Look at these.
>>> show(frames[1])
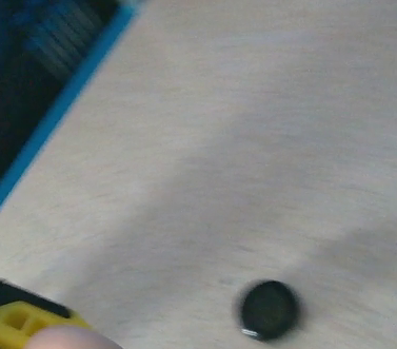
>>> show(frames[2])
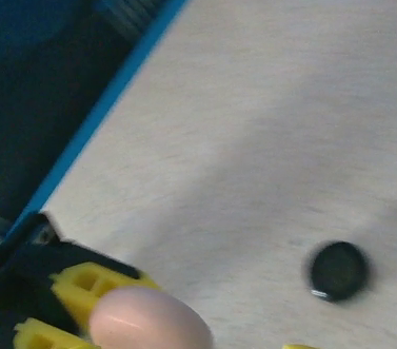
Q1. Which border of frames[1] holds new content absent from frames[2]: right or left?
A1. right

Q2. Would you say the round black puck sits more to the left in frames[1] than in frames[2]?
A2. yes

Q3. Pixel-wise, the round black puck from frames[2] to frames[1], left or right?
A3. left

